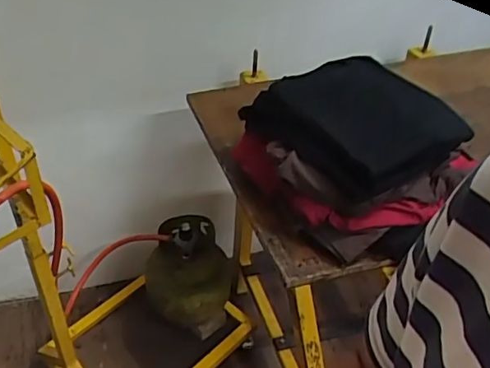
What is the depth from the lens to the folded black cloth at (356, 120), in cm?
94.2
